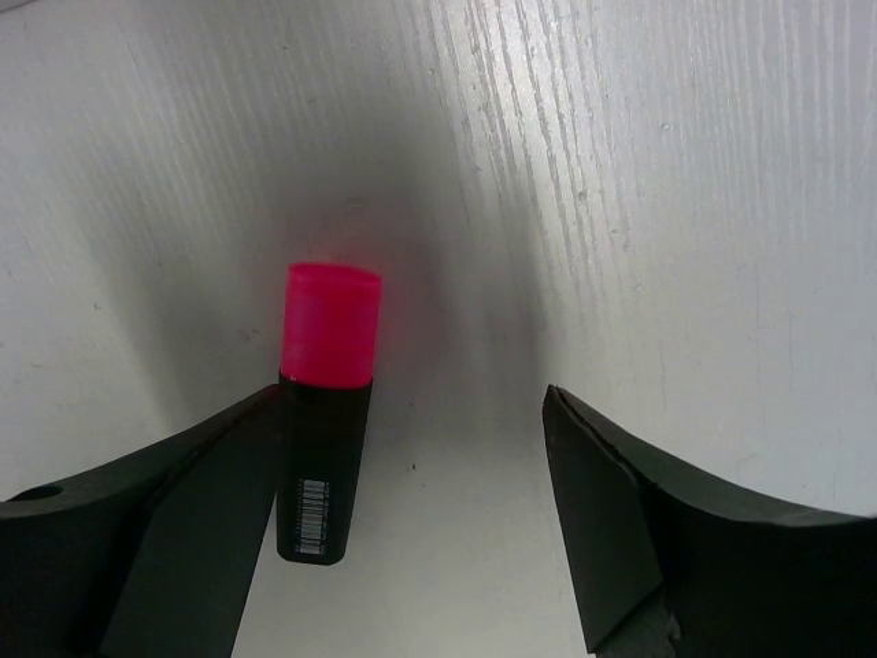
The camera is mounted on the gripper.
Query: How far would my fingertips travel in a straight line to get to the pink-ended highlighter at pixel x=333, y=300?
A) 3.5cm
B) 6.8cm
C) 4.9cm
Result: A)
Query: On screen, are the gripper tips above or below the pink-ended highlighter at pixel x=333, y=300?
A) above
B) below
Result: B)
